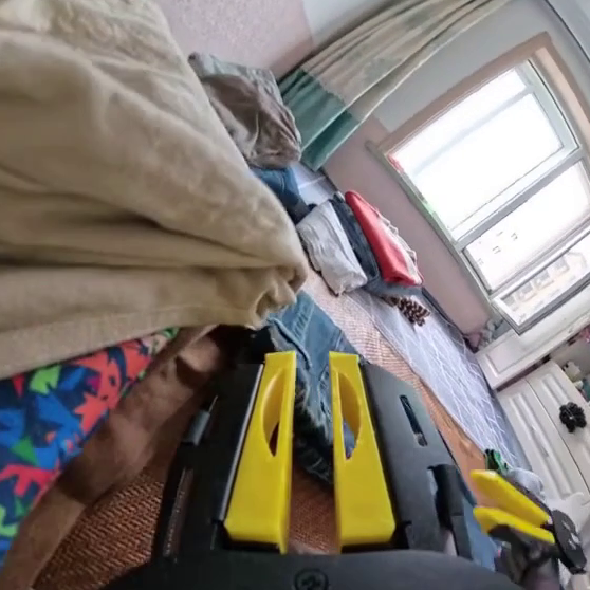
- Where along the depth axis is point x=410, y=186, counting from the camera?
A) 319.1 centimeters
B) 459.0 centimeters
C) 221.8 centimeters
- A
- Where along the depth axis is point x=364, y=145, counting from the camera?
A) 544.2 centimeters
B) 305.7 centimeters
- B
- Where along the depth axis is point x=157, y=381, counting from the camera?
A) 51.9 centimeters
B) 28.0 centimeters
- B
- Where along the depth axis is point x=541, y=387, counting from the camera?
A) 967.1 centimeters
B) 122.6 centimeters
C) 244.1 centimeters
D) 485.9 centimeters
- C
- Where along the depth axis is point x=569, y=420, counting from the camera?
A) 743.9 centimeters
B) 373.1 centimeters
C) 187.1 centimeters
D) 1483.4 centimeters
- C
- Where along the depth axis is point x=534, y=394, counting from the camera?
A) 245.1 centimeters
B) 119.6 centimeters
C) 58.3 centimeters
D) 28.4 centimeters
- A
